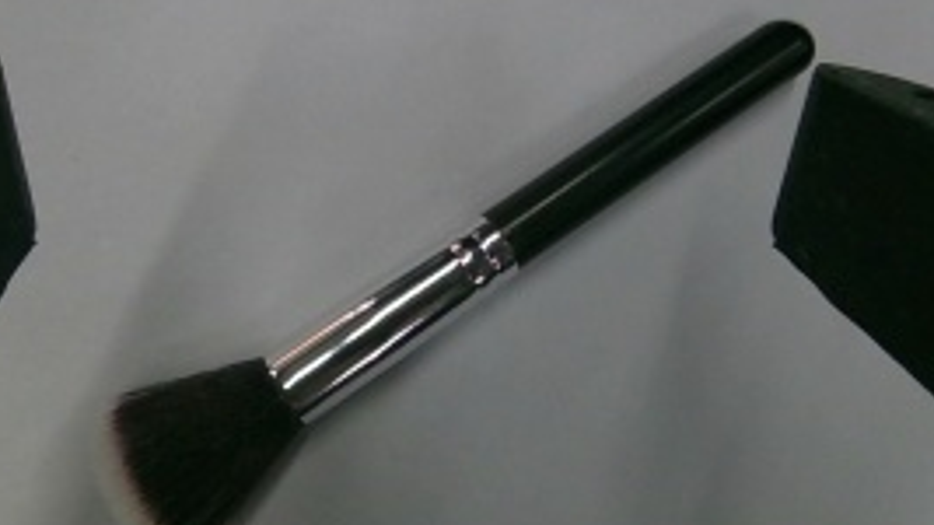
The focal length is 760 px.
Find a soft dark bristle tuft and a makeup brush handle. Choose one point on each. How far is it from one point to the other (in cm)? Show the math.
Soft dark bristle tuft: pixel (208, 428), depth ≈ 12.1 cm
Makeup brush handle: pixel (575, 190), depth ≈ 13.8 cm
Offset across the image ≈ 7.3 cm
Depth offset = 13.8 − 12.1 = 1.7 cm
Straight-line distance = √(offset across the image² + depth offset²) = √(7.3² + 1.7²) = 7.5 cm
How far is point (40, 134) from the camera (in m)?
0.144
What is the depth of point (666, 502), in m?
0.137
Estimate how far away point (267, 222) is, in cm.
14.3
